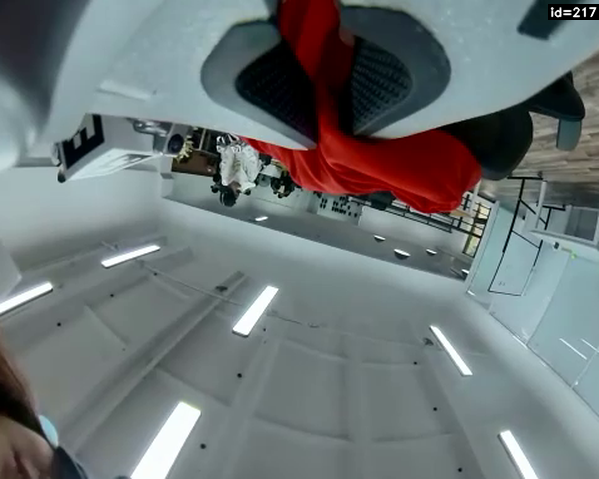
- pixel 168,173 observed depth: 4.71 metres
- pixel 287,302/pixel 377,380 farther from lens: pixel 287,302
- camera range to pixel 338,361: 2.96 metres
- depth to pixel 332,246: 4.18 metres
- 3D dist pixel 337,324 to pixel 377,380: 1.44 metres
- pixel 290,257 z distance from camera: 4.37 metres
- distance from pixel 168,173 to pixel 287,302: 4.70 metres
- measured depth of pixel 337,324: 3.83 metres
